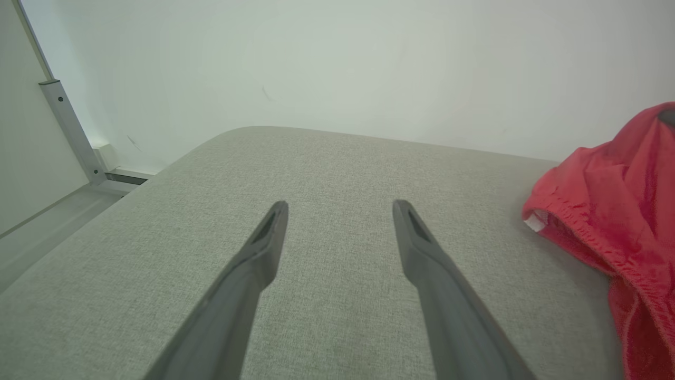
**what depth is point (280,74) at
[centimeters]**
60.2 centimetres

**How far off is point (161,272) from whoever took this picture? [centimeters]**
21.5 centimetres

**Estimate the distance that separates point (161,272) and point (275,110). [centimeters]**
52.5 centimetres

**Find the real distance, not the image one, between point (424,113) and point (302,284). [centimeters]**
52.9 centimetres

